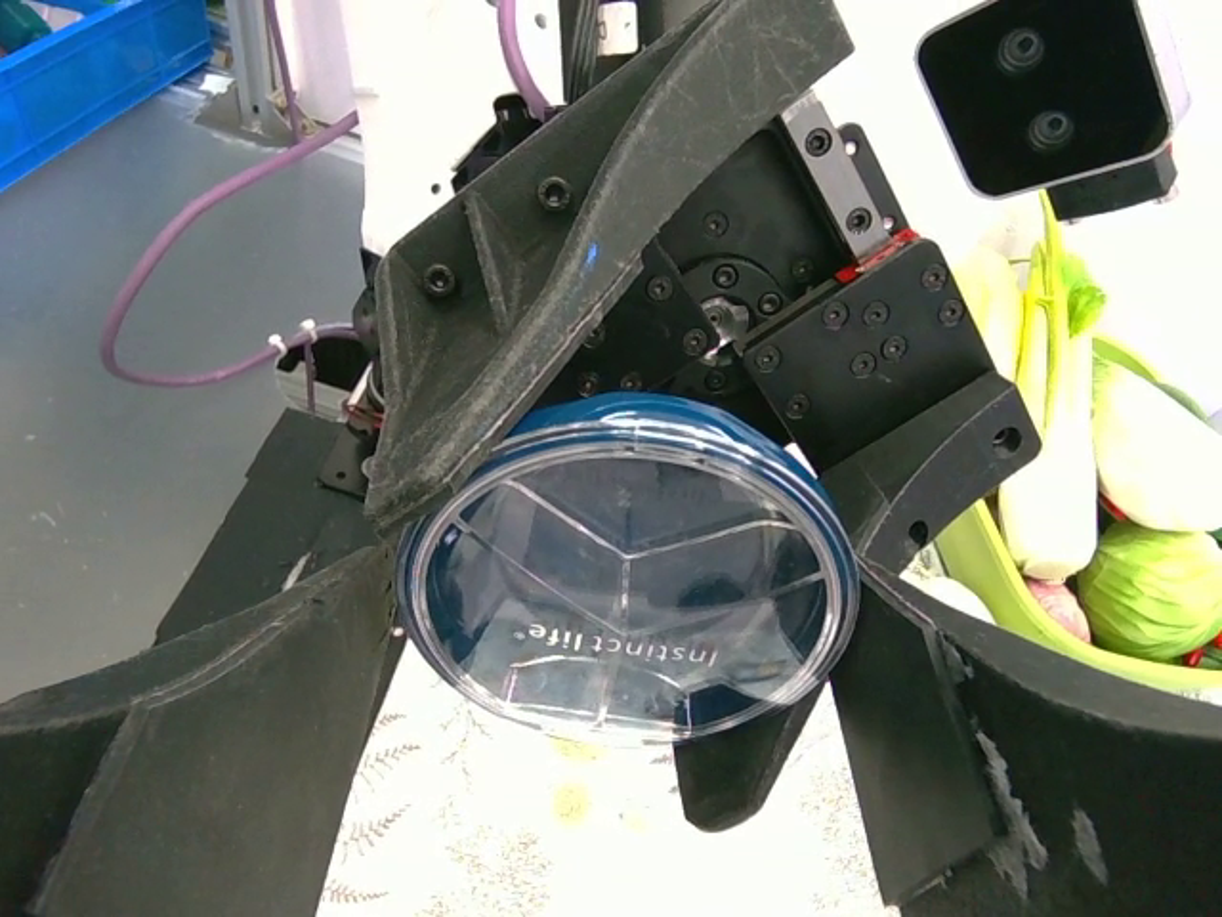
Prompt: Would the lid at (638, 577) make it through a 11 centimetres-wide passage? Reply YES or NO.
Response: YES.

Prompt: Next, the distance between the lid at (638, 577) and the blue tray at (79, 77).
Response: Around 74.1 centimetres.

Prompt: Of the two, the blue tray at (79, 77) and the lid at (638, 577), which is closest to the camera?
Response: The lid, by the look of it.

